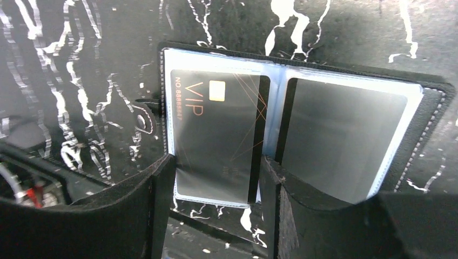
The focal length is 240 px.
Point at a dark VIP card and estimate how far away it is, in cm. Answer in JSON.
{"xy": [218, 99], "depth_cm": 12.7}
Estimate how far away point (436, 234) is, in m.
0.03
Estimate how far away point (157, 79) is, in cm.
16.5
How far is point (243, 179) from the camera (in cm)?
14.7
